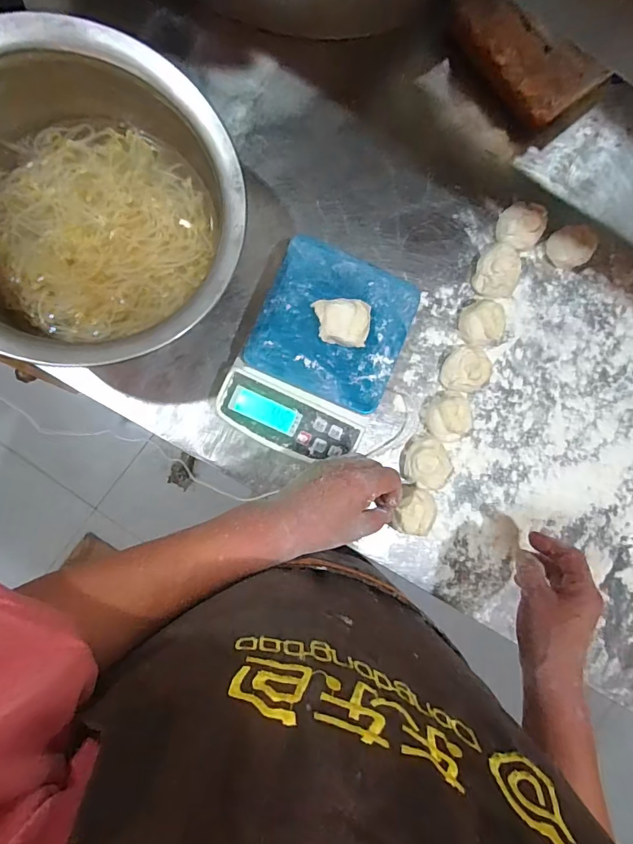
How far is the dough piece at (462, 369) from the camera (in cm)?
53.5
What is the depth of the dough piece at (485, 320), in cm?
53.6
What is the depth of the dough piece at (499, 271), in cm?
54.3
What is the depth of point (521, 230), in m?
0.53
